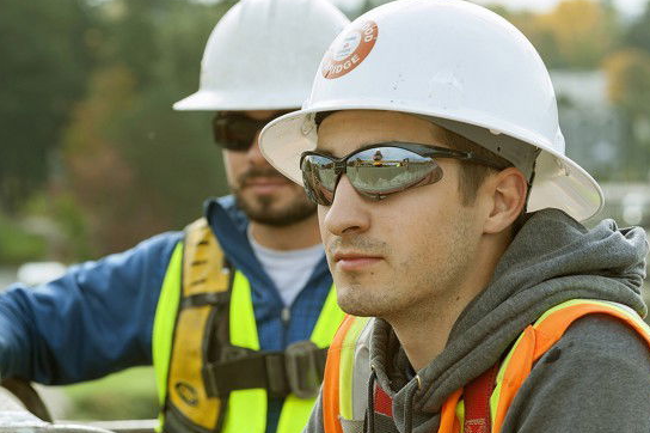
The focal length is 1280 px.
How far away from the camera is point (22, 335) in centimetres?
454

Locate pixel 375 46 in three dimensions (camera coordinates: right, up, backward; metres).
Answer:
(0.11, 0.38, -2.88)

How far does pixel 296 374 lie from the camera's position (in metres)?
4.19

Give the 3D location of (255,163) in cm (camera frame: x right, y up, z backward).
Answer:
(-25, 19, -453)

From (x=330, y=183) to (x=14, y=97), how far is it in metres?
66.2

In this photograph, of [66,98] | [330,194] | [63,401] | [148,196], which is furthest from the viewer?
[66,98]

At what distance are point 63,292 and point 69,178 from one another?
5921 cm

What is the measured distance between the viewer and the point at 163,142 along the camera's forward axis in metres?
55.3

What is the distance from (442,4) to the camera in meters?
2.87

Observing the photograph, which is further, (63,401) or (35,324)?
(63,401)

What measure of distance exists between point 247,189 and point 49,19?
6532 cm

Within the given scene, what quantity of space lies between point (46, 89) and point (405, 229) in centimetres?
6703

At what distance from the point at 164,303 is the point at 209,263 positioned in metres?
0.21

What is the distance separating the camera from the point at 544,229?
105 inches

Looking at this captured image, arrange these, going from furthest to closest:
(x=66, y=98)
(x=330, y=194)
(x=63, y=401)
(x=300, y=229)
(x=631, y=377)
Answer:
(x=66, y=98) → (x=63, y=401) → (x=300, y=229) → (x=330, y=194) → (x=631, y=377)

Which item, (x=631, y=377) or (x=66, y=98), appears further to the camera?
(x=66, y=98)

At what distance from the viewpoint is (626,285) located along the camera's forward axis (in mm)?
2606

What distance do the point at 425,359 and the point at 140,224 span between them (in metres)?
55.3

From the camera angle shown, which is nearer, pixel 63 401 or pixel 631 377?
pixel 631 377

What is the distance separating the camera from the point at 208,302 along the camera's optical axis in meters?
4.40

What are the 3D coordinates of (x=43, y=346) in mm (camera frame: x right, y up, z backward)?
(-1028, -474, -4662)

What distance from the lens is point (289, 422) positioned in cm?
421

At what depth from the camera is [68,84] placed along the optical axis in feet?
224
